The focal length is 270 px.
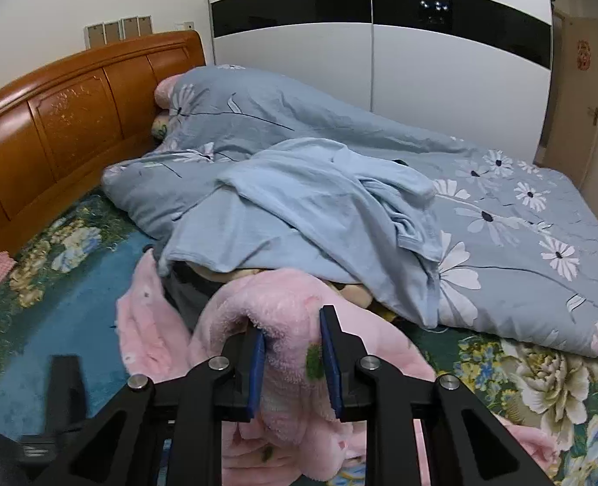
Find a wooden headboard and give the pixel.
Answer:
(53, 120)

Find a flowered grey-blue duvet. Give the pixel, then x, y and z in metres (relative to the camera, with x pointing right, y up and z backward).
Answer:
[508, 216], at (0.541, 0.070, -0.528)

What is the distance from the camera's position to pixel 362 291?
0.881 feet

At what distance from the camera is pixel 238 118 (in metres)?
0.78

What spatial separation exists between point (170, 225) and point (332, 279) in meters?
0.47

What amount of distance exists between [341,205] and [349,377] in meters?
0.20

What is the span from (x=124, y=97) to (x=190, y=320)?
1124 millimetres

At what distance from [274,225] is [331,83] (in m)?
1.34

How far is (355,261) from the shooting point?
257mm

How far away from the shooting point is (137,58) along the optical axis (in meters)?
0.83

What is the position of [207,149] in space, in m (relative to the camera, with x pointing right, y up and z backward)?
(-0.297, 0.307, -0.799)

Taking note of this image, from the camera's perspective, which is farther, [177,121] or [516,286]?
[177,121]

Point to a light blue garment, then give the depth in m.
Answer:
(313, 206), 0.247 m

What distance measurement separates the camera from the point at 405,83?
1092mm

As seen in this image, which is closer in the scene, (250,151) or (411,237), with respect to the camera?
(411,237)

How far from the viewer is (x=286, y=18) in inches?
42.58

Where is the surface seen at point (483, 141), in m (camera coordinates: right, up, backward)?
(0.971, 0.529, -1.072)

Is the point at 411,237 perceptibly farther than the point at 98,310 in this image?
No

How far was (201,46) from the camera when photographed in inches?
44.25

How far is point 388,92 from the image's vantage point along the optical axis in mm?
1159
